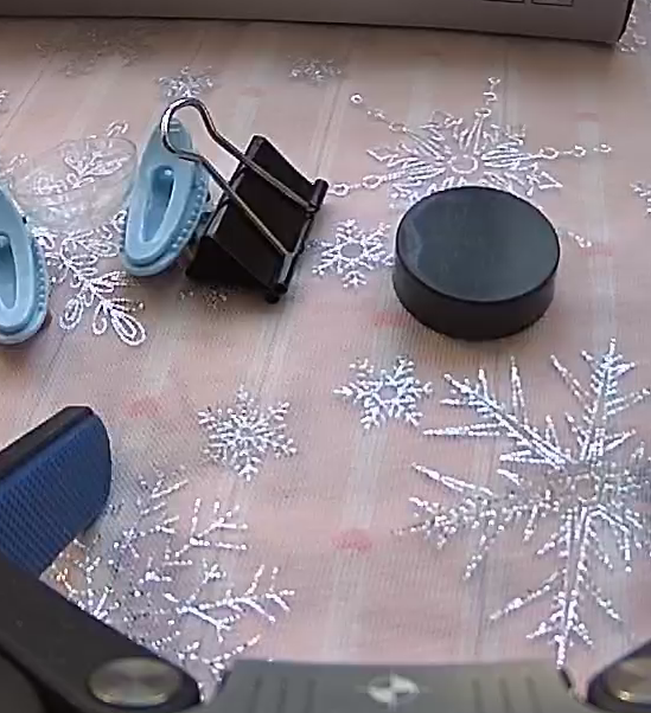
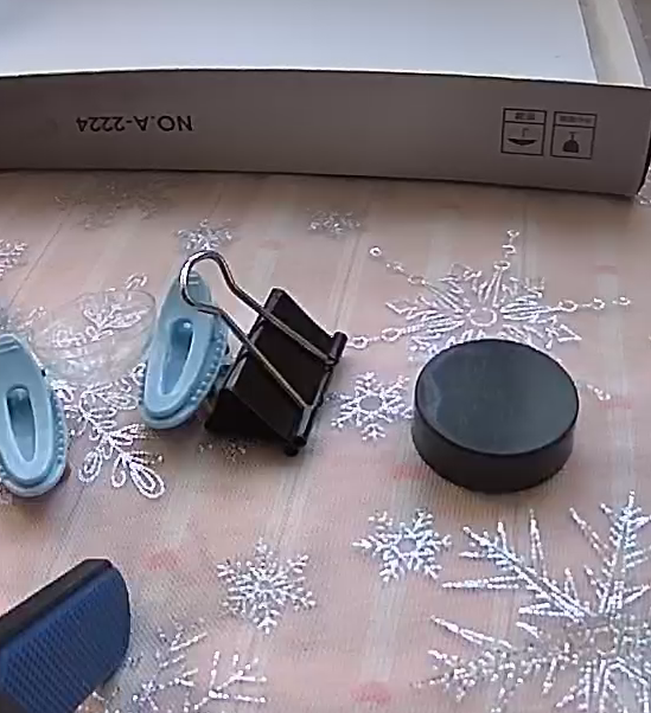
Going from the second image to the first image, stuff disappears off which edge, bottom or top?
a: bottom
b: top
b

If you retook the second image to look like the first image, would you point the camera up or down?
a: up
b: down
b

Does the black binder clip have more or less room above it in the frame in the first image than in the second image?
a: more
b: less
b

